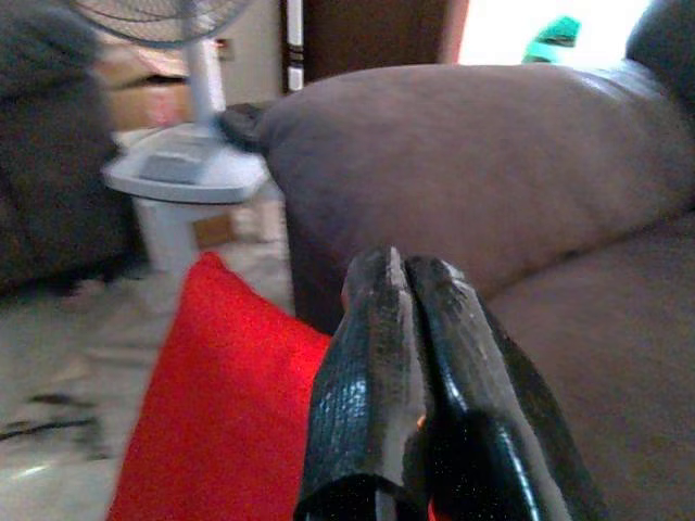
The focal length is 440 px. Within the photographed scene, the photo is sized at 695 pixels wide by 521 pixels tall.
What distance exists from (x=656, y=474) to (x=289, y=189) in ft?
1.056

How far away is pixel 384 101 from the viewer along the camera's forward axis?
1.214 ft

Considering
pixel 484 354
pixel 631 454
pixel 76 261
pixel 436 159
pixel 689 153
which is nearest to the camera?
pixel 484 354

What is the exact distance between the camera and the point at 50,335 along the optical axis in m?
0.857

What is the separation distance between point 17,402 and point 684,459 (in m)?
0.942

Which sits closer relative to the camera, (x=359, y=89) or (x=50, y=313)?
(x=359, y=89)

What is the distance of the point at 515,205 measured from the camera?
36.5 centimetres

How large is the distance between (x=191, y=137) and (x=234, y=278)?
0.400 metres

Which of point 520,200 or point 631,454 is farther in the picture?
point 520,200

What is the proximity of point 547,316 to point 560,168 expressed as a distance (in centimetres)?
14.5

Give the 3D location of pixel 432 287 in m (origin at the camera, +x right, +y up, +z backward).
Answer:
(0.014, -0.006, -0.075)

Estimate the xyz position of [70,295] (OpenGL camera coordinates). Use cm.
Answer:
(-58.1, -9.0, -90.8)

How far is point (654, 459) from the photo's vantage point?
0.852 feet

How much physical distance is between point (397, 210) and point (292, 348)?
12.6cm

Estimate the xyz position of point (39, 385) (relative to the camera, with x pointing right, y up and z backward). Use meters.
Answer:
(-0.558, -0.242, -0.786)

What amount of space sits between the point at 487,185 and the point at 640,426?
0.196 meters

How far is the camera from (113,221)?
895 millimetres

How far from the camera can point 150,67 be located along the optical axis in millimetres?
911

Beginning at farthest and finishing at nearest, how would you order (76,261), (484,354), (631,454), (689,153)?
(76,261) → (689,153) → (631,454) → (484,354)

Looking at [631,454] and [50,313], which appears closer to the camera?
[631,454]

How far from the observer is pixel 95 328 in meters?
0.874

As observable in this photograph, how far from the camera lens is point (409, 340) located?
0.063 metres

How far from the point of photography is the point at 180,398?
349mm
